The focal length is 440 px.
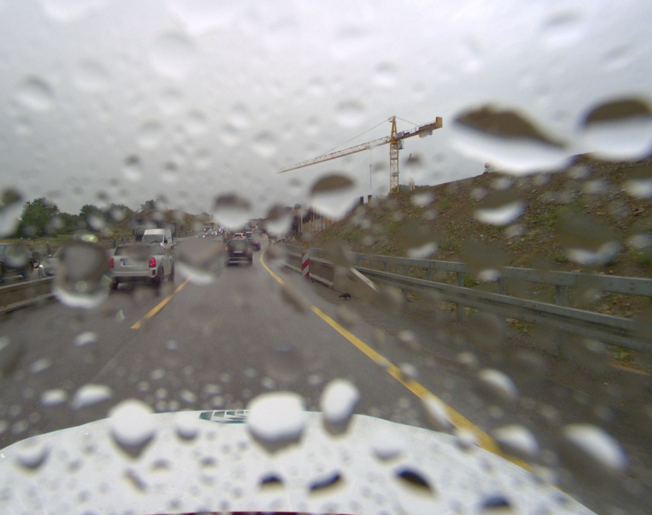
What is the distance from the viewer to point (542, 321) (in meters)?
6.58

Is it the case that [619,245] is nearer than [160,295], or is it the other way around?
[619,245]

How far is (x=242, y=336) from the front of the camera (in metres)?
7.11

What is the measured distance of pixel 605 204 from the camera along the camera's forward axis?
15839 mm

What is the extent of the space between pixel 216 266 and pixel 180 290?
12.1m

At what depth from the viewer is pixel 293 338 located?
1656cm

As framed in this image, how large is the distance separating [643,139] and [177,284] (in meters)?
17.8

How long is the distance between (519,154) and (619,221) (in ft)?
60.8

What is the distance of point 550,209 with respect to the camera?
18118mm

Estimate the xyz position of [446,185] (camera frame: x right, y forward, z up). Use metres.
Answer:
(7.44, 31.75, 4.78)

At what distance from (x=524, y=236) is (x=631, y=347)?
12.4 metres

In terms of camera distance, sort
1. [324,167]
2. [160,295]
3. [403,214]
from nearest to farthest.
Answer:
1. [160,295]
2. [324,167]
3. [403,214]

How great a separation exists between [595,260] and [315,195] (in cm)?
842

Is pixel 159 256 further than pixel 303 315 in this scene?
No

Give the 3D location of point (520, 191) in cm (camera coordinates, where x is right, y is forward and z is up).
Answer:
(818, 2196, 293)

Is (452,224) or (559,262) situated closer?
(559,262)

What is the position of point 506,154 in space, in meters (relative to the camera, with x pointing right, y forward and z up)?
(11.49, 32.92, 6.88)

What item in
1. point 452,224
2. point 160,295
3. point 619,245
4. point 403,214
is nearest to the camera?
point 619,245

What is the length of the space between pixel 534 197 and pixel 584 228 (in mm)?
5374

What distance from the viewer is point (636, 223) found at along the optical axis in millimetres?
13933

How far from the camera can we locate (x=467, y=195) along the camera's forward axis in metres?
26.2

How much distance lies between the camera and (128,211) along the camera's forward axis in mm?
12981

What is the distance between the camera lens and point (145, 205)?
13.3 meters
